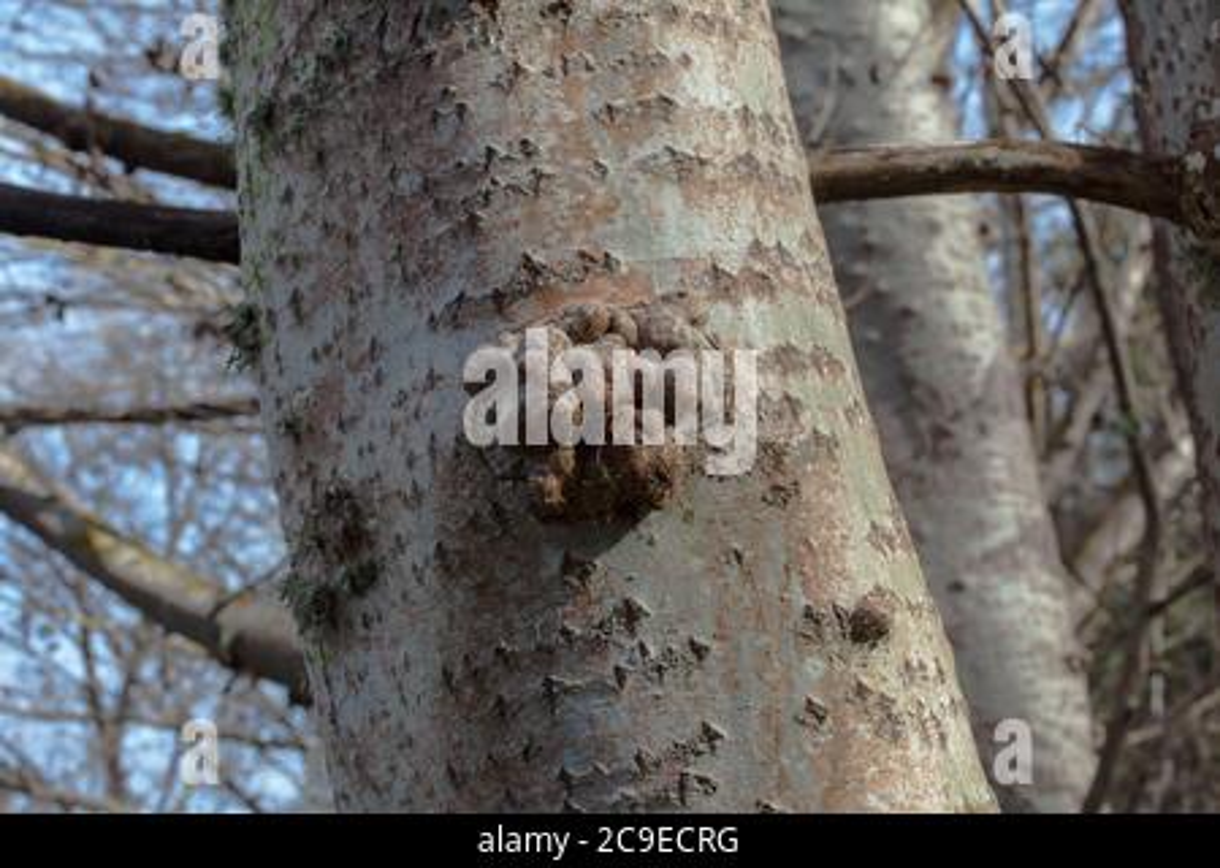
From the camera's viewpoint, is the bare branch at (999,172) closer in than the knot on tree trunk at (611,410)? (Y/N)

N.

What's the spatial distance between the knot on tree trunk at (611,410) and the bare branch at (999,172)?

0.46 metres.

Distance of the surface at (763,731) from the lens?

1.20 metres.

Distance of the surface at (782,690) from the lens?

1.21 metres.

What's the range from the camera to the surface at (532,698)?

1.21 metres.

